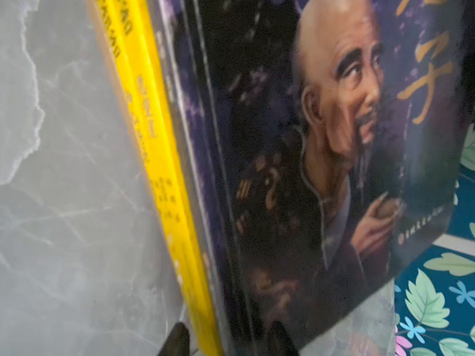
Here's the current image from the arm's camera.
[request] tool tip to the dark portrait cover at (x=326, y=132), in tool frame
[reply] 35 millimeters right, 58 millimeters up, 29 millimeters forward.
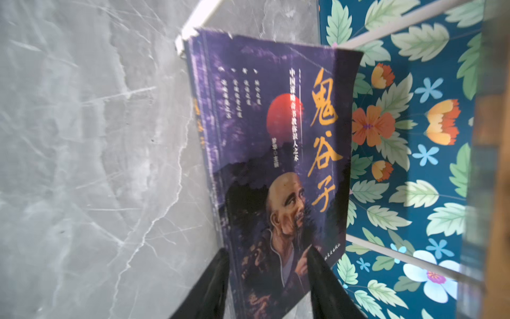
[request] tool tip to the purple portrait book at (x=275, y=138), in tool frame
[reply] 9 millimeters right, 36 millimeters up, 64 millimeters forward.
